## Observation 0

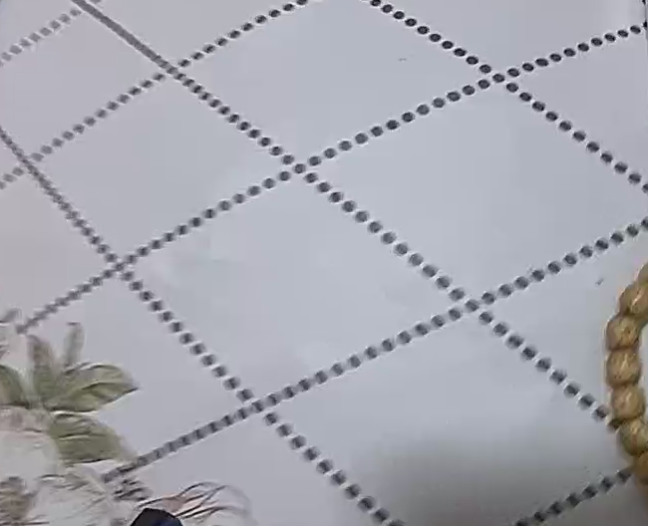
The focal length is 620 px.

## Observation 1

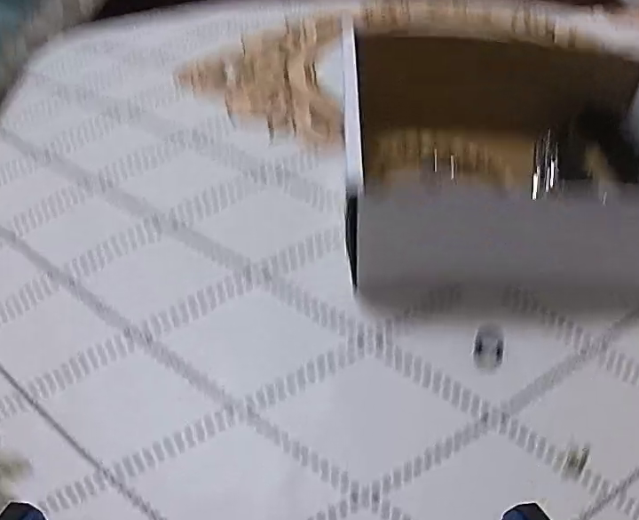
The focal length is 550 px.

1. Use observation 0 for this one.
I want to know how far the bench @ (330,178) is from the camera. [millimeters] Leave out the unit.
171
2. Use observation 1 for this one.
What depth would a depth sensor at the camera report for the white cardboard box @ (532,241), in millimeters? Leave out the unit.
212
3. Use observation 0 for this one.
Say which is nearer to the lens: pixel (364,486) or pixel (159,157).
pixel (364,486)
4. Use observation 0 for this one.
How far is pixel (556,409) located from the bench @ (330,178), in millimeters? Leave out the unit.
87
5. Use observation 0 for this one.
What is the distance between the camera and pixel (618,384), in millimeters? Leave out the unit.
137
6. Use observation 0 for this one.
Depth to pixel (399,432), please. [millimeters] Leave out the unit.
150
